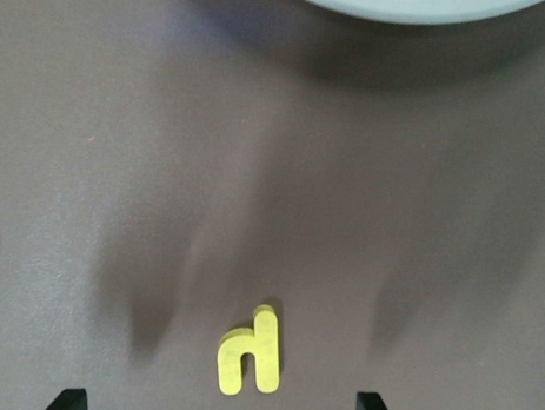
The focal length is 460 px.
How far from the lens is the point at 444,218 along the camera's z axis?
0.175 meters

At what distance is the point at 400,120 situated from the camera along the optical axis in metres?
0.168

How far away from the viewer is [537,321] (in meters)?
0.184

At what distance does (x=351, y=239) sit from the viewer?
173 mm

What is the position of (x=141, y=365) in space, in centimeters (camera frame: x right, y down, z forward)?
(-5.2, 6.3, 17.4)

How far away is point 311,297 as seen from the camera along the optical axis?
17.5 centimetres

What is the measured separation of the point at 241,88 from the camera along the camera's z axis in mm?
162

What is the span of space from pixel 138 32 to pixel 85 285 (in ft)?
0.306

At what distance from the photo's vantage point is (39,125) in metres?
0.159

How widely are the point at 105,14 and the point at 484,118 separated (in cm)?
13.8

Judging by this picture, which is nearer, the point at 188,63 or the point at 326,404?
the point at 188,63

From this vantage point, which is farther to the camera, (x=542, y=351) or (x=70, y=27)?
(x=542, y=351)

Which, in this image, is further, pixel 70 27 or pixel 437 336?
pixel 437 336

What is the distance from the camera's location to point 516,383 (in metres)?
0.187

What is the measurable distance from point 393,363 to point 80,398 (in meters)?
0.118

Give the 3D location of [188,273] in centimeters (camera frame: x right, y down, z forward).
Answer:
(-3.2, 2.6, 17.0)

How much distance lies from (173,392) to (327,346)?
64 mm

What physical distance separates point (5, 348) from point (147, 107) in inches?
4.25

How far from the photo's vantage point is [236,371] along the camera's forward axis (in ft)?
0.562

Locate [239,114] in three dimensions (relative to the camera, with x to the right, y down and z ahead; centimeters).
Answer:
(-1.2, -3.2, 16.4)

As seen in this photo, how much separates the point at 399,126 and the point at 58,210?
0.128 meters
